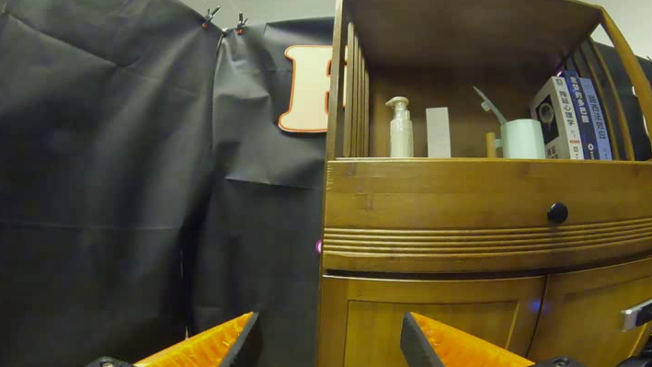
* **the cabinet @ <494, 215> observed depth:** 267 millimeters
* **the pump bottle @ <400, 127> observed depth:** 557 millimeters
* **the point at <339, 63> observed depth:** 397 millimeters
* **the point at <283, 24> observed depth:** 845 millimeters
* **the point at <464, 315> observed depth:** 261 millimeters
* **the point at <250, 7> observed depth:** 1738 millimeters
